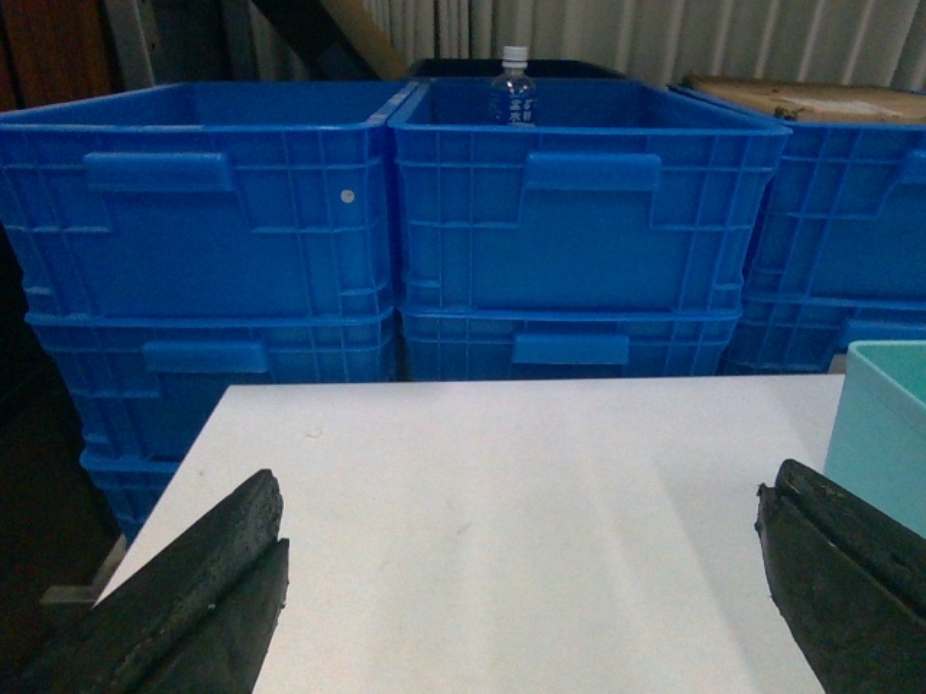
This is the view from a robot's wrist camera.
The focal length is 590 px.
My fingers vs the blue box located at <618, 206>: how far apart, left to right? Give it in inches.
4.3 to the right
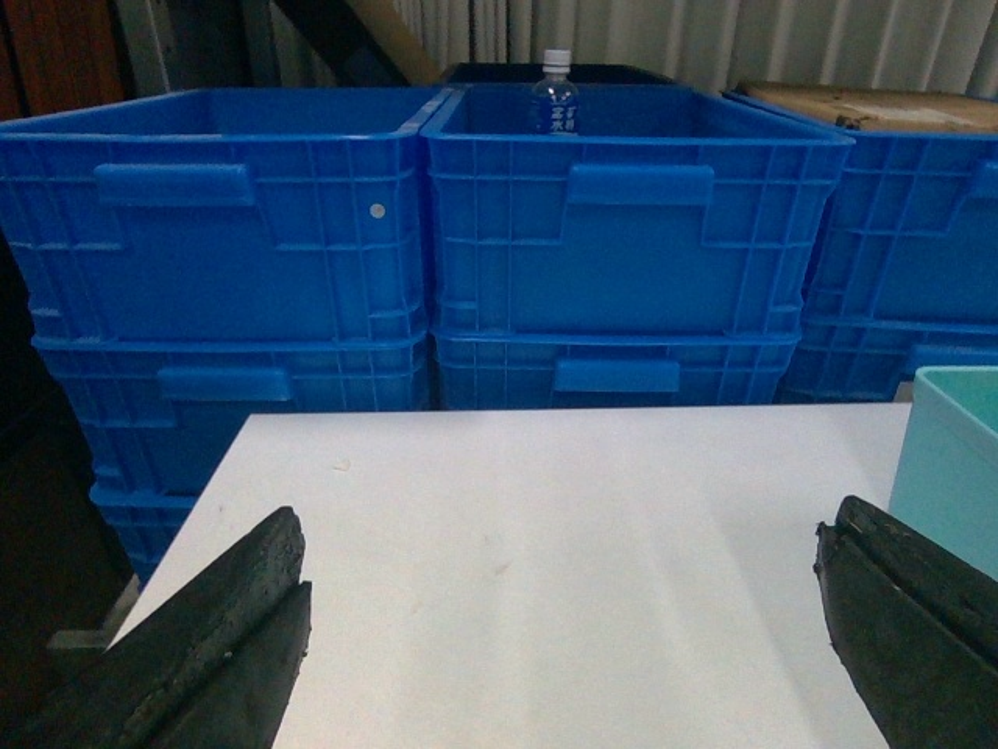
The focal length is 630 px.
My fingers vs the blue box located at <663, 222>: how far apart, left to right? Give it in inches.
4.3 to the right
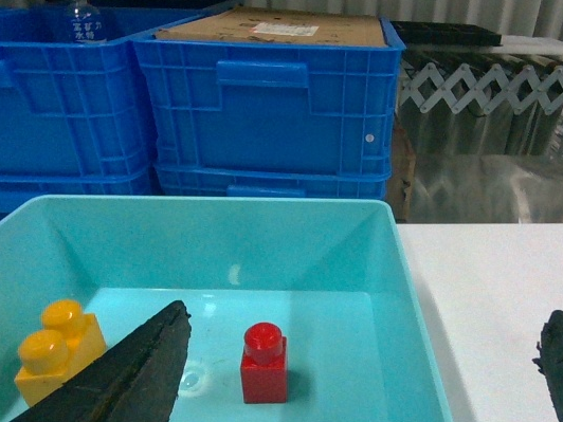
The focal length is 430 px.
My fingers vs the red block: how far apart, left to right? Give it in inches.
2.1 to the left
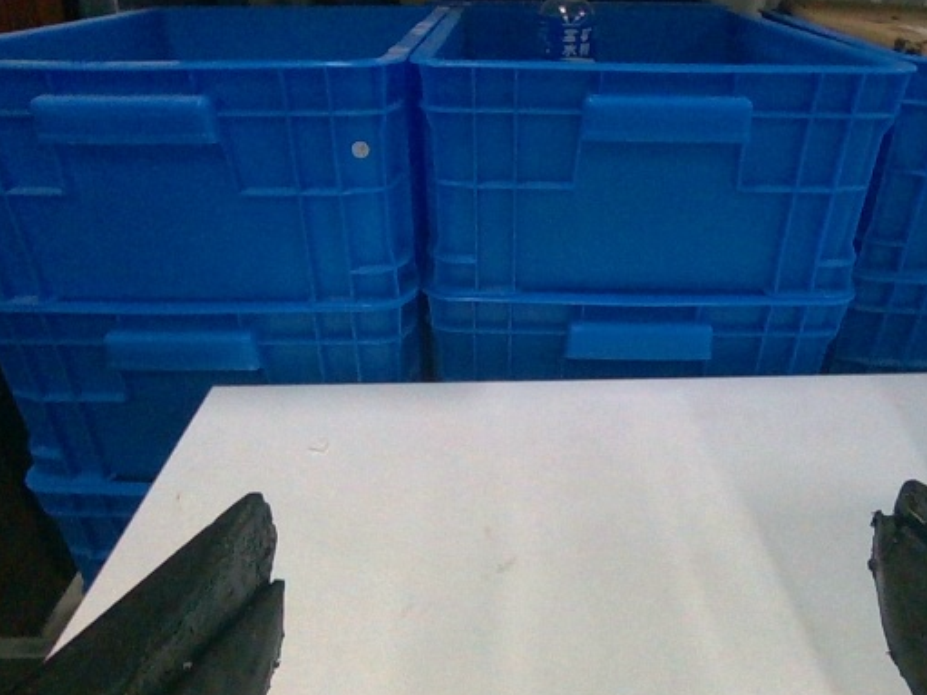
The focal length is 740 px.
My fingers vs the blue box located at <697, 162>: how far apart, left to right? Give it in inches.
4.4 to the right
